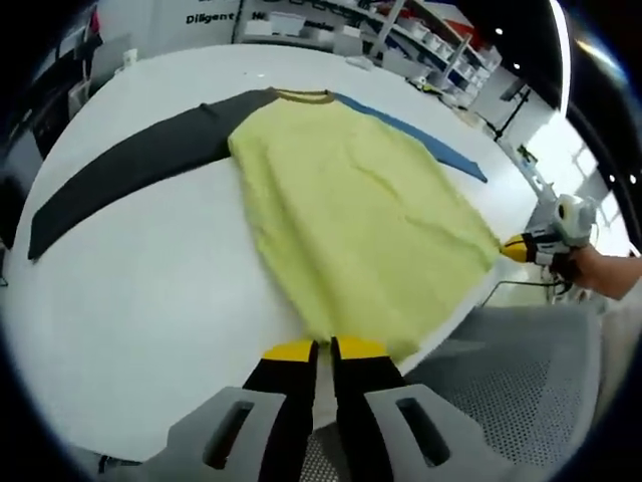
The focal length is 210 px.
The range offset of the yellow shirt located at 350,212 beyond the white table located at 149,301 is 9.5 cm.
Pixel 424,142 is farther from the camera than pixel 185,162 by 21.4 cm.
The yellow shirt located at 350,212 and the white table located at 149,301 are 19.3 cm apart.
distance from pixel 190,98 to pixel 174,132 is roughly 11.9 cm
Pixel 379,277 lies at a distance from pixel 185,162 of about 22.6 cm.
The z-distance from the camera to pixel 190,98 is 24.9 cm.
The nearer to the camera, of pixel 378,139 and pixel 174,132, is pixel 174,132.
